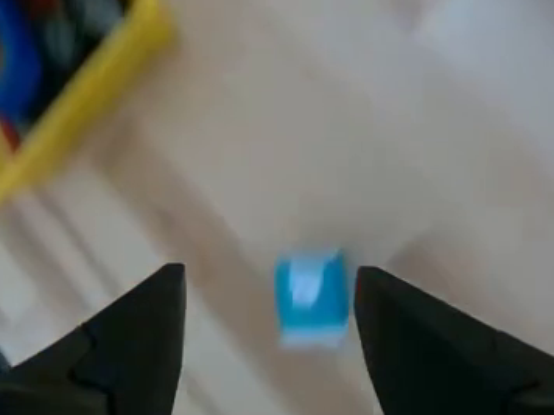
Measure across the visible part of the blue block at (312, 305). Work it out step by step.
True size: about 4.2 cm
Edge pixels: (312, 252), (312, 344)
Size in pixels = 344 - 252 = 92 px
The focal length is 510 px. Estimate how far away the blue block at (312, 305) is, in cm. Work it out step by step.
Depth = focal length * true size / size in pixels = 510 * 4.2 / 92 = 23.3 cm
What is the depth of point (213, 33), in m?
0.262
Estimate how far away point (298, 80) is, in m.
0.251
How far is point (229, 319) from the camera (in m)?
0.279
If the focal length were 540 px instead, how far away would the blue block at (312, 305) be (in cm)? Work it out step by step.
Depth = focal length * true size / size in pixels = 540 * 4.2 / 92 = 24.7 cm
